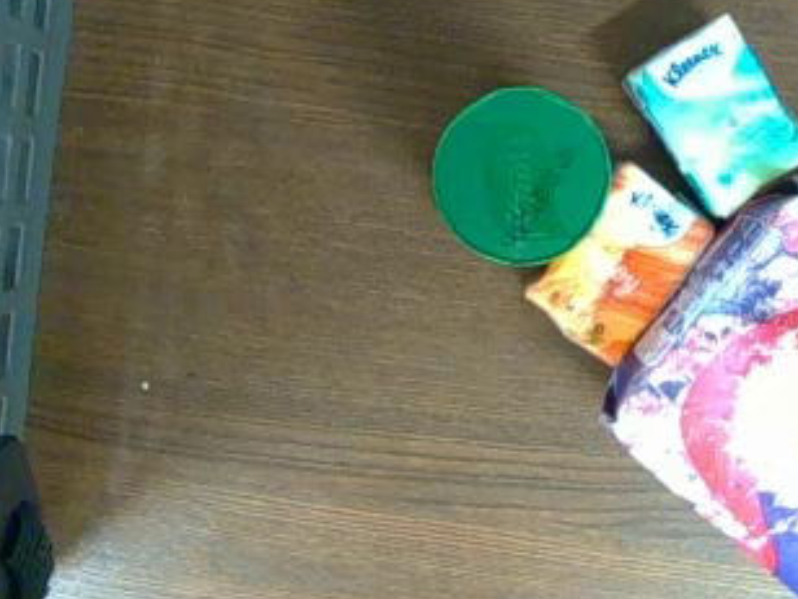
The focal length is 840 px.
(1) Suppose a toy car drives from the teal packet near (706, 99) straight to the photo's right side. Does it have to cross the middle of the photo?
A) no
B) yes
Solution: A
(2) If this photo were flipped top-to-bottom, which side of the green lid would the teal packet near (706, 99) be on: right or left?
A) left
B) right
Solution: B
